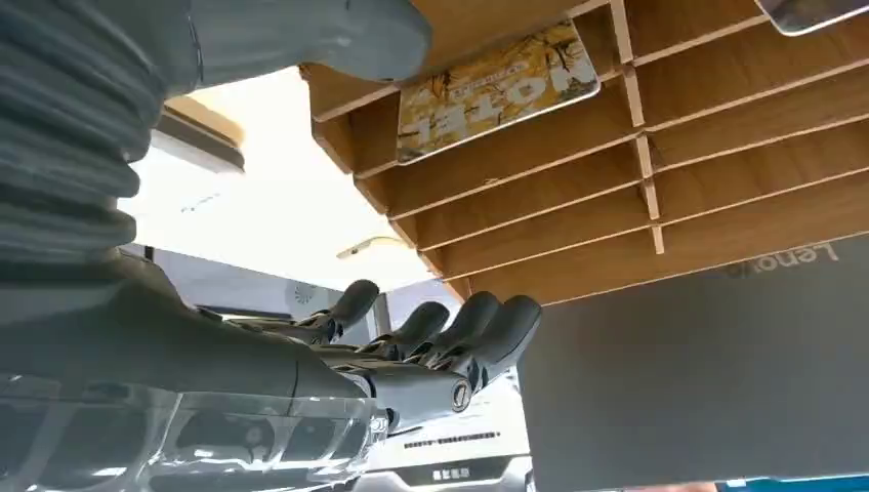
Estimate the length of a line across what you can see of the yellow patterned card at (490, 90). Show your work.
Actual size ≈ 5.4 cm
Edge pixels: (398, 125), (588, 54)
Size in the image = √((588 − 398)² + (125 − 54)²) = 203 px
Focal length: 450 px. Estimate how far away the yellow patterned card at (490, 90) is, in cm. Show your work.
Distance = focal length × actual size ÷ size in the image = 450 × 5.4 ÷ 203 = 12.0 cm
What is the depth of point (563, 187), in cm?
18.6
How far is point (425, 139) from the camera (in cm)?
12.0
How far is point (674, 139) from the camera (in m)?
0.168
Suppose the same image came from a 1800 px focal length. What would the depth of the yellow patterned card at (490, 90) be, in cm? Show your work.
Distance = focal length × actual size ÷ size in the image = 1800 × 5.4 ÷ 203 = 47.9 cm
